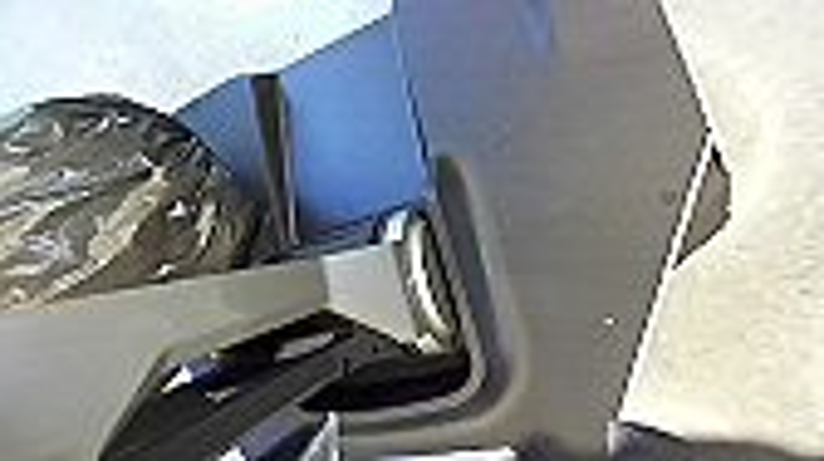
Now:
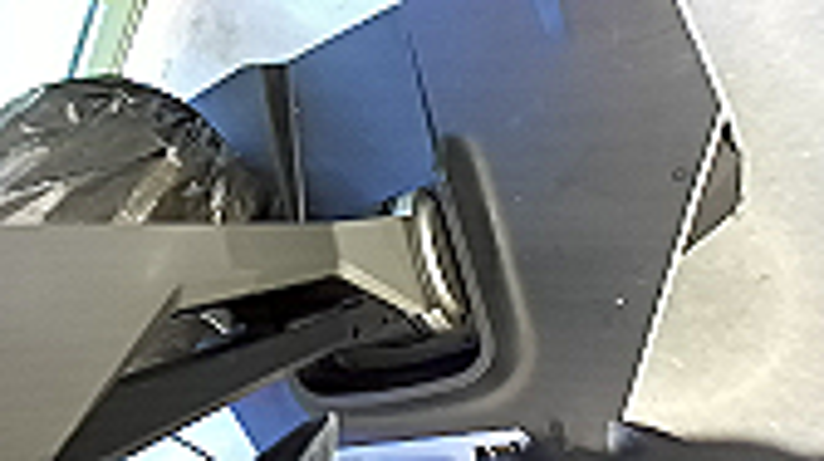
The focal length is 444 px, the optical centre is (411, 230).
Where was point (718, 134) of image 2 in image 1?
[708, 154]
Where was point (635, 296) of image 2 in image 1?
[624, 316]
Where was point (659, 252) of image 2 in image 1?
[649, 272]
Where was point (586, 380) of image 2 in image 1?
[576, 399]
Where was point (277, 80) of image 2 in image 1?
[267, 90]
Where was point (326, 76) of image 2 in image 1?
[313, 88]
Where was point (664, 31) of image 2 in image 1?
[655, 52]
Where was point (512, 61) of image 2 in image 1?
[501, 78]
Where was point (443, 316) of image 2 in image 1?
[433, 339]
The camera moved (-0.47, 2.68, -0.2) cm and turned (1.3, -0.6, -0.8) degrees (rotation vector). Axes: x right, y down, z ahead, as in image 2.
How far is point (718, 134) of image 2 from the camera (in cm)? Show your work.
Same point in image 1: (708, 154)
Lens distortion: small
With the camera's turn undone = (708, 154) rotated by (-1.3, 0.6, 0.8) degrees = (715, 168)
Parallax in y = 168 - 134 = 34 px
Pixels from centre = 168 - 230 = -62 px
Depth = (focal length × move down - pixels from centre × move ahead) / parallax = (444 × 2.68 - (-62) × (-0.2)) / 34 = (1189.92 - 12.4) / 34 = 1177.52 / 34 = 34.6 cm
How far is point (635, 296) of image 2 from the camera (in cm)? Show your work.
Same point in image 1: (624, 316)
Lens distortion: small
With the camera's turn undone = (624, 316) rotated by (-1.3, 0.6, 0.8) degrees = (629, 330)
Parallax in y = 330 - 296 = 34 px
Pixels from centre = 330 - 230 = 100 px
Depth = (focal length × move down - pixels from centre × move ahead) / parallax = (444 × 2.68 - 100 × (-0.2)) / 34 = (1189.92 - (-20)) / 34 = 1209.92 / 34 = 35.6 cm
